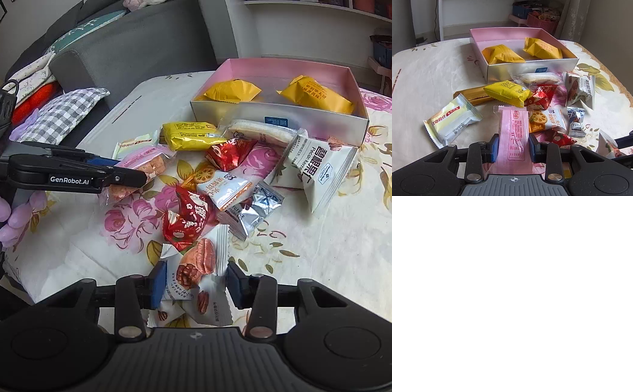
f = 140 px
Going straight from the pink-lined box at [529, 67] to the white wafer packet at [452, 121] covers 19 centimetres.
Between the white wafer packet at [452, 121] and the long pink snack packet at [513, 132], the one more in the foreground is the long pink snack packet.
Checking point [522, 170] against point [590, 85], the farther from the camera turns out to be point [590, 85].
In this image, the depth of the pink-lined box at [529, 67] is roughly 29 centimetres.
The depth of the yellow packet at [508, 92] is 21 centimetres.
In this image, the depth of point [443, 134] is roughly 18 centimetres.
